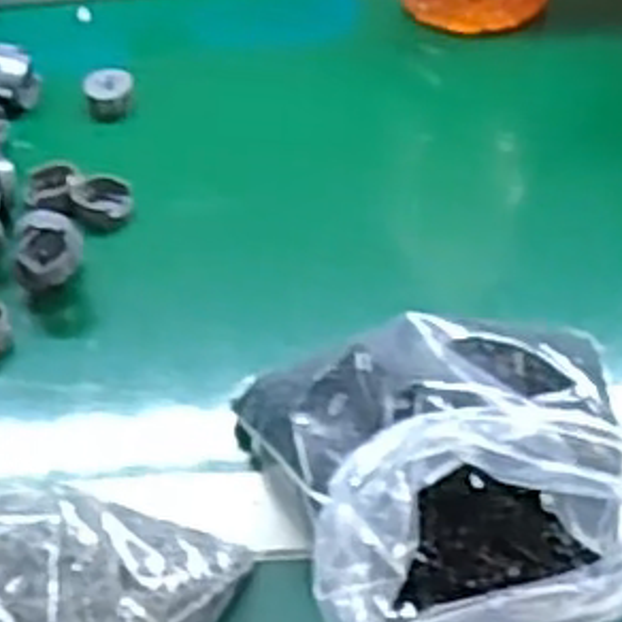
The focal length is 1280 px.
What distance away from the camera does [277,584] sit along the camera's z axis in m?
0.445

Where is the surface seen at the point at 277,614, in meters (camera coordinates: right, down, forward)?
(-0.012, 0.105, 0.439)

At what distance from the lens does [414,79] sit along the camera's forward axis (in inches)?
31.66

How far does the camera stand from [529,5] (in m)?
0.743

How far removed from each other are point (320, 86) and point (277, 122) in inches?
1.36

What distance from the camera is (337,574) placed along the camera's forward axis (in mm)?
395

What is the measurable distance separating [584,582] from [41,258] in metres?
0.279

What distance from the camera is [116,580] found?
402mm

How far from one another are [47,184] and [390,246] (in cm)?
28.9

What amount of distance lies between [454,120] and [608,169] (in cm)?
9.7

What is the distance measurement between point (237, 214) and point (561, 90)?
0.690 ft

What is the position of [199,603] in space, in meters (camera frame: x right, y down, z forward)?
(-0.037, 0.096, 0.414)

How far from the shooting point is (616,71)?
77.4 centimetres

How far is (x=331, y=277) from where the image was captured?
850mm

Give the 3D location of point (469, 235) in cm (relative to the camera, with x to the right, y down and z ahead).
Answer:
(10.0, -4.8, 83.6)

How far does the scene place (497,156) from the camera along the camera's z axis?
81.3 cm

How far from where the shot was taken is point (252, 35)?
800 millimetres
